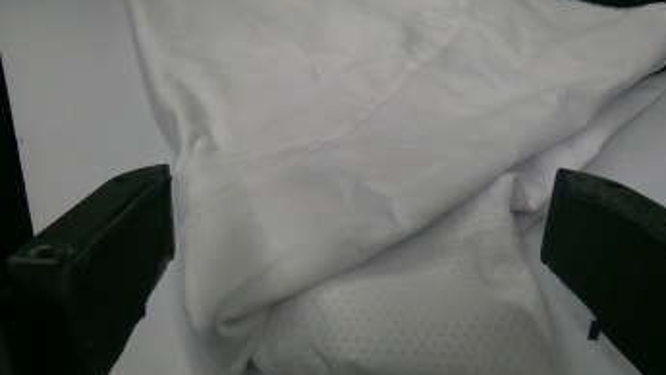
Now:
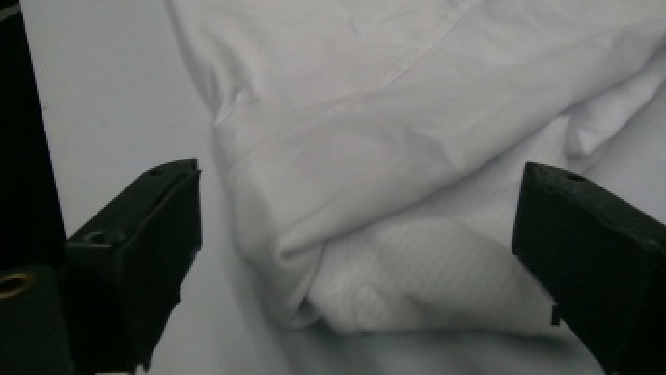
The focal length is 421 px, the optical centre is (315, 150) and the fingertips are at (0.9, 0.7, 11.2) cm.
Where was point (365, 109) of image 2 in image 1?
[319, 160]
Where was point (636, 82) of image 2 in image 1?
[584, 136]
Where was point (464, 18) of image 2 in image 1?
[422, 68]
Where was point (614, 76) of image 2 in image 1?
[559, 134]
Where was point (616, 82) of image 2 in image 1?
[562, 138]
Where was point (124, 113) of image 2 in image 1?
[93, 150]
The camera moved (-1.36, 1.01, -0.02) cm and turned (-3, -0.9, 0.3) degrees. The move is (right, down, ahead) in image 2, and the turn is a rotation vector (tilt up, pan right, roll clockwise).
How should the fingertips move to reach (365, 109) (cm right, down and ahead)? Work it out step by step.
Same point in image 1: (319, 160)
Lens distortion: small
Corrected for the turn = (319, 160) rotated by (3, 0.9, -0.3) degrees = (326, 138)
Disparity in x = 326 - 365 = -39 px
Pixels from centre = 326 - 315 = 11 px
Depth = (focal length * move right - pixels from centre * move ahead) / disparity = (421 * (-1.36) - 11 * (-0.02)) / (-39) = (-572.56 - (-0.22)) / (-39) = -572.34 / (-39) = 14.7 cm
Right of the camera = (x - centre x) * depth / focal length = (365 - 315) * 14.7 / 421 = 1.7 cm
Down from the camera = (y - centre y) * depth / focal length = (109 - 150) * 14.7 / 421 = -1.4 cm
From the fingertips = (right, down, depth) - fingertips = (1.7, -1.4, 14.7) - (0.9, 0.7, 11.2) = (0.8, -2.1, 3.5) cm
Between the fingers? no
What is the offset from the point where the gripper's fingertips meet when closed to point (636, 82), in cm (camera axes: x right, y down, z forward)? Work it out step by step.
Same point in image 1: (584, 136)
Lens distortion: small
Corrected for the turn = (584, 136) rotated by (3, 0.9, -0.3) degrees = (594, 112)
Disparity in x = 594 - 636 = -42 px
Pixels from centre = 594 - 315 = 279 px
Depth = (focal length * move right - pixels from centre * move ahead) / disparity = (421 * (-1.36) - 279 * (-0.02)) / (-42) = (-572.56 - (-5.58)) / (-42) = -566.98 / (-42) = 13.5 cm
Right of the camera = (x - centre x) * depth / focal length = (636 - 315) * 13.5 / 421 = 10.3 cm
Down from the camera = (y - centre y) * depth / focal length = (82 - 150) * 13.5 / 421 = -2.2 cm
From the fingertips = (right, down, depth) - fingertips = (10.3, -2.2, 13.5) - (0.9, 0.7, 11.2) = (9.4, -2.9, 2.3) cm
Between the fingers? no
